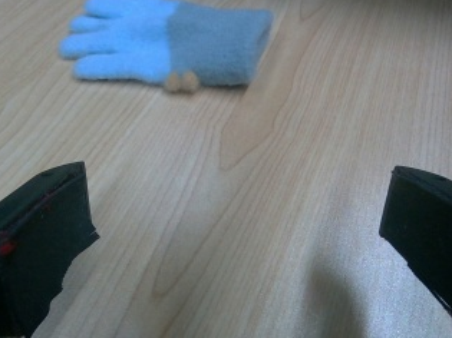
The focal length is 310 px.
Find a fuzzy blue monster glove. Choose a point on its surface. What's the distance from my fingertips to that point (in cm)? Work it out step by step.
Where the fingertips would meet: pixel (233, 187), depth ≈ 11.4 cm
Fuzzy blue monster glove: pixel (149, 39), depth ≈ 18.2 cm
Forward = object depth - fingertip depth = 18.2 - 11.4 = 6.8 cm
Right of the fingertips ≈ -4.3 cm
Down from the fingertips ≈ -8.2 cm
Total distance = sqrt(forward^2 + right^2 + down^2) = sqrt(6.8^2 + (-4.3)^2 + (-8.2)^2) = 11.5 cm
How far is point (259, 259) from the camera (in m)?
0.117
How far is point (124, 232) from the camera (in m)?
0.126
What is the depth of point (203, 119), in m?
0.159
